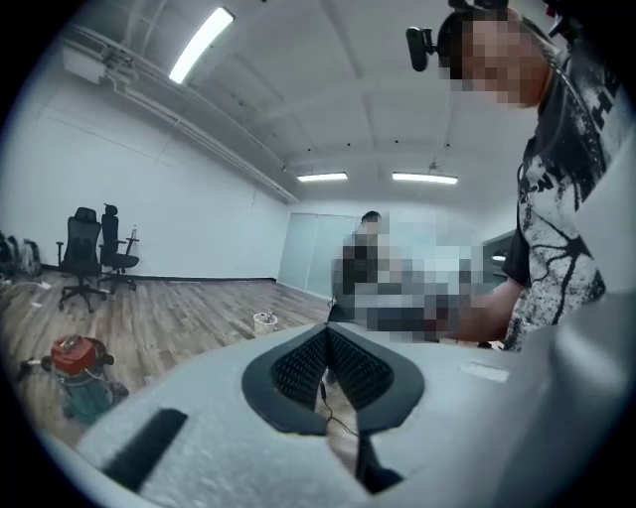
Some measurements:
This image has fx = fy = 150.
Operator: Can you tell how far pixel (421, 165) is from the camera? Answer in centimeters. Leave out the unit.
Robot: 288.7
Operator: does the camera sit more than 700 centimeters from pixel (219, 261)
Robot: No.
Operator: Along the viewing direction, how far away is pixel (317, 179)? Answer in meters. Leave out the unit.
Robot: 3.352
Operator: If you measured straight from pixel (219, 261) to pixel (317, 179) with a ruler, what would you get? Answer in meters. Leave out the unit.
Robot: 3.084
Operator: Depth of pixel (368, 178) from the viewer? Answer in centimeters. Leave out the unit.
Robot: 399.3
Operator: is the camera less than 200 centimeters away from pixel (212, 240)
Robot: No.
